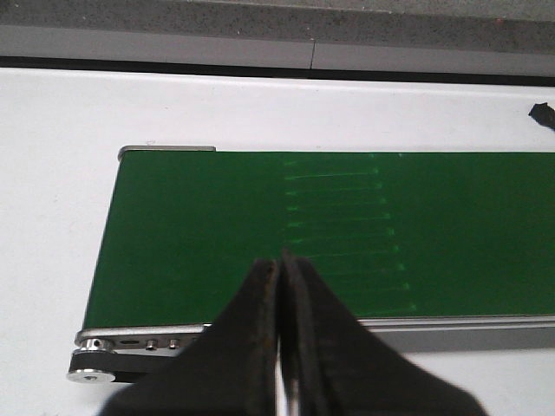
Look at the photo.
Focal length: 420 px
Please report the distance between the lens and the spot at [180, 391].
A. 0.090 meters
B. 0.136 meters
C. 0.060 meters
C. 0.060 meters
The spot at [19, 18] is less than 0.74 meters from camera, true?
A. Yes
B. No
A. Yes
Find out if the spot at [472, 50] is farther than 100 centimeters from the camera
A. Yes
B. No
B. No
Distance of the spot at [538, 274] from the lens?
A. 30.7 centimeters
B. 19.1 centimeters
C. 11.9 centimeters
A. 30.7 centimeters
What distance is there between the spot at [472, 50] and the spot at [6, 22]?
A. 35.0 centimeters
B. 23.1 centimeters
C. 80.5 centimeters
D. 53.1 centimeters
D. 53.1 centimeters
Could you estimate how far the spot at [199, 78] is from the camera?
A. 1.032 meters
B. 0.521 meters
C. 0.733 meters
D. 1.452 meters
B. 0.521 meters
